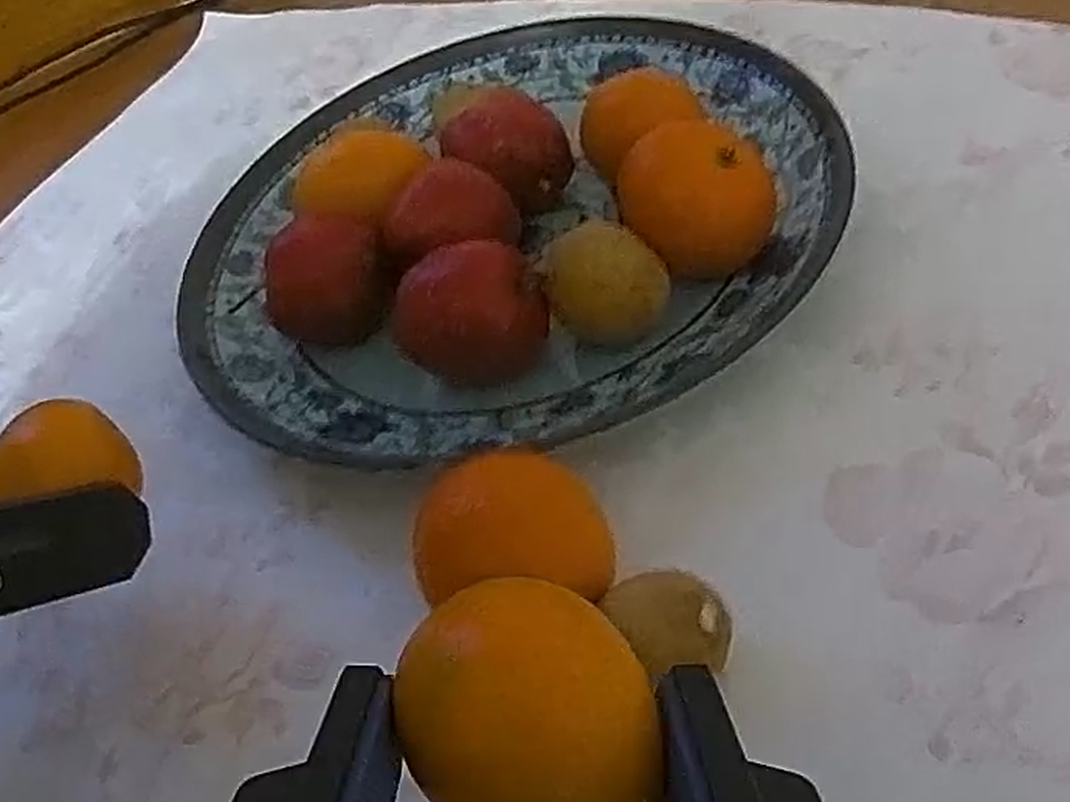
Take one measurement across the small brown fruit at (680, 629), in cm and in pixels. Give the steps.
True size ≈ 2.0 cm
Edges: (640, 574), (709, 669)
Apparent size = √((709 − 640)² + (669 − 574)²) = 117 px
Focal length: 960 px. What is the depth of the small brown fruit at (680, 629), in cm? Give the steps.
Depth = focal length × true size ÷ apparent size = 960 × 2.0 ÷ 117 = 16.4 cm
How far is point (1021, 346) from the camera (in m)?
0.186
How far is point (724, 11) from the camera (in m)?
0.314
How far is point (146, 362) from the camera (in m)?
0.260
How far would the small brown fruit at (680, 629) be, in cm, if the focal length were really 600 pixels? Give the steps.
Depth = focal length × true size ÷ apparent size = 600 × 2.0 ÷ 117 = 10.3 cm
